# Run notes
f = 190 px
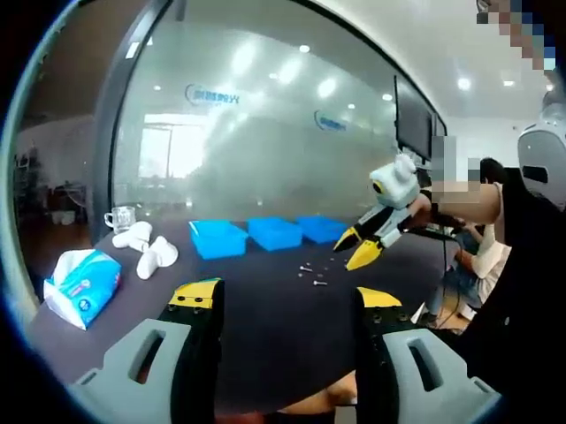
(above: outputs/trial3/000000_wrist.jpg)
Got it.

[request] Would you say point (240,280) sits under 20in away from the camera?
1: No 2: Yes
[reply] 2: Yes
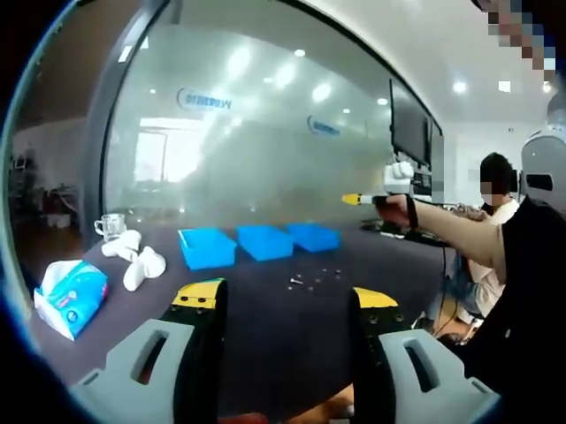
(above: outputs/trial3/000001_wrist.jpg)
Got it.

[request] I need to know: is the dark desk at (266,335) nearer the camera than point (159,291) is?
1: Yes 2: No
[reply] 1: Yes
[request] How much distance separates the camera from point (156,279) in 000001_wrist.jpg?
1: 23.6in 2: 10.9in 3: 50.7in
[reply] 2: 10.9in
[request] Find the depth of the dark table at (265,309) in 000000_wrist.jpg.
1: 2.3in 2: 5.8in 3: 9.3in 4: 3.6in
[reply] 3: 9.3in
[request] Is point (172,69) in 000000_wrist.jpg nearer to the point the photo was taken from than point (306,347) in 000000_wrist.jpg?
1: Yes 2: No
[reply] 2: No
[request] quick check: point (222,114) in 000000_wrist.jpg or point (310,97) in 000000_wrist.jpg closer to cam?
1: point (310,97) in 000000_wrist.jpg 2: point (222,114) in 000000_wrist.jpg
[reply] 2: point (222,114) in 000000_wrist.jpg
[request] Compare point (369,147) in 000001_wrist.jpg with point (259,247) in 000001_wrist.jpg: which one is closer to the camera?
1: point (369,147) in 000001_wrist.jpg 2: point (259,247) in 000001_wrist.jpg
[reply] 2: point (259,247) in 000001_wrist.jpg
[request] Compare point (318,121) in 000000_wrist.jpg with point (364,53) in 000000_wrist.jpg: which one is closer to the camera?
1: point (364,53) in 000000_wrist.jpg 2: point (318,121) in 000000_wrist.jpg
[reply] 2: point (318,121) in 000000_wrist.jpg
